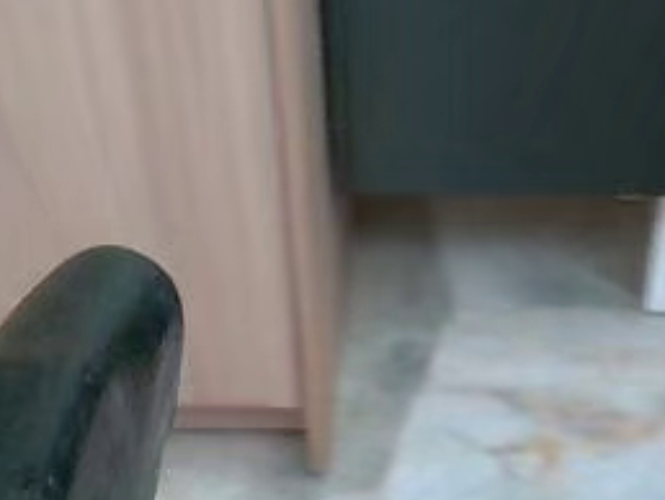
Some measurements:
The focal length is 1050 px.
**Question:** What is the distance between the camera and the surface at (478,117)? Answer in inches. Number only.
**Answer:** 38.2

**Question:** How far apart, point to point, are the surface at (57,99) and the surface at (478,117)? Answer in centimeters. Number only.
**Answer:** 38.4

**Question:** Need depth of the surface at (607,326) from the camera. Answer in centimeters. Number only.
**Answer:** 120.1

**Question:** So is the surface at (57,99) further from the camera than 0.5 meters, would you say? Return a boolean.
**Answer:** true

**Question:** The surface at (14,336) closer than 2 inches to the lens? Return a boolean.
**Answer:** false

